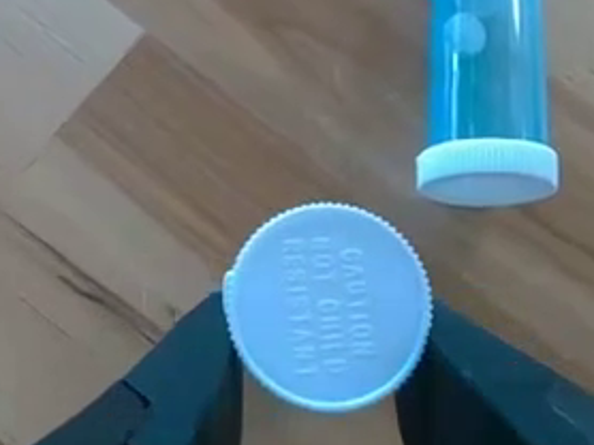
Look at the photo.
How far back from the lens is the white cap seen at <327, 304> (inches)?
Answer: 3.4 in
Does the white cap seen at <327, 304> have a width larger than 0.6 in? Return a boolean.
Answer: true
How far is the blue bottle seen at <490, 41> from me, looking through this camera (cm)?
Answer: 13.6 cm
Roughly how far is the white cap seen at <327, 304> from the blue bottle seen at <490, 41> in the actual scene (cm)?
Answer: 7.6 cm
